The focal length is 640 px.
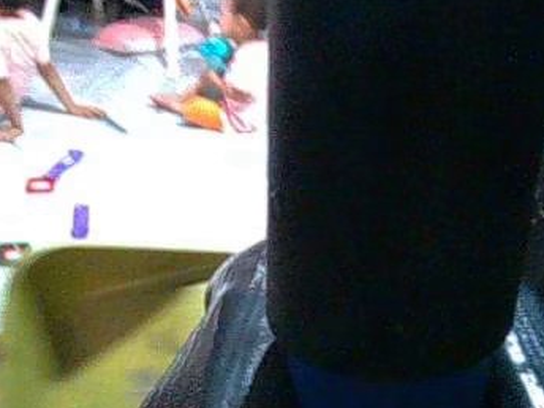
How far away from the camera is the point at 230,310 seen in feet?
0.225

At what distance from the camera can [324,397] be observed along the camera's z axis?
6.0 cm

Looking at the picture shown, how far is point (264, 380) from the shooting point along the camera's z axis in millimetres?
61

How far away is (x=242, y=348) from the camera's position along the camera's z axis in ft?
0.209

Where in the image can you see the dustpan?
[98, 353]

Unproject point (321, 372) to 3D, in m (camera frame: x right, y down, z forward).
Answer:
(0.005, 0.016, 0.059)

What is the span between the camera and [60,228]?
4.700ft

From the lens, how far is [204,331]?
69 millimetres

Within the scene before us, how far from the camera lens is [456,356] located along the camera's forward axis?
0.187 feet

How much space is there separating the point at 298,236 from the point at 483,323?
0.019m

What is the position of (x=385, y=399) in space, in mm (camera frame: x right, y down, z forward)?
(10, 18, 58)

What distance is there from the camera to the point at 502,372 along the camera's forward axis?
2.39 inches
